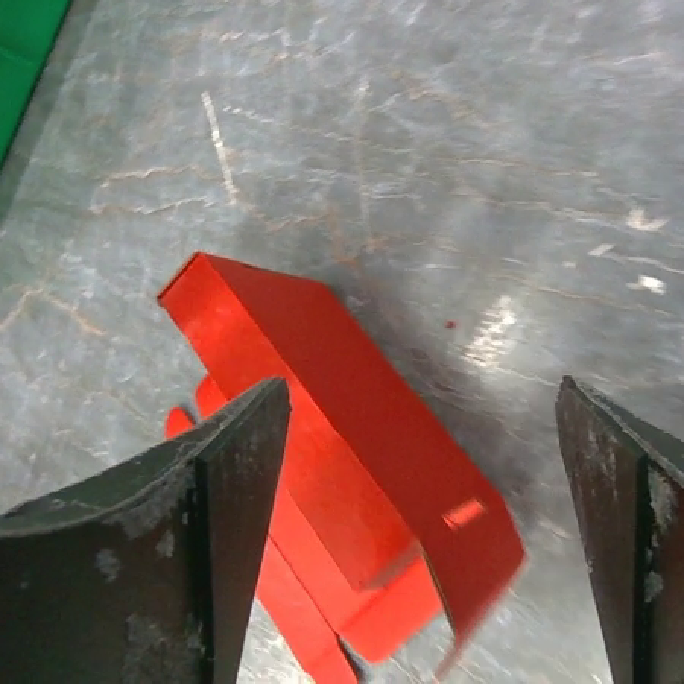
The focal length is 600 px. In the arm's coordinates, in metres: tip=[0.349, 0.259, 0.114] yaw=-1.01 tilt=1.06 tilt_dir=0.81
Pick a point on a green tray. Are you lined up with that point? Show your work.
Green tray: pixel (8, 0)
Where the gripper would land if lowered vertically: (521, 393)
Error right in the picture ~ -0.290 m
Error up in the picture ~ 0.232 m
Picture right, in the arm's axes = (cos(yaw), sin(yaw)) = (cos(-1.01), sin(-1.01)) = (0.532, -0.847)
Picture up, in the arm's axes = (-sin(yaw), cos(yaw)) = (0.847, 0.532)
Move = error right * picture right + error up * picture up = -0.290 * (0.532, -0.847) + 0.232 * (0.847, 0.532) = (0.042, 0.369) m
New position = tip + move = (0.349, 0.259) + (0.042, 0.369) = (0.391, 0.628) m
Length of the move = sqrt(0.042**2 + 0.369**2) = 0.371 m
Lined up (within 0.02 m)? 0.371 >= 0.02, so no
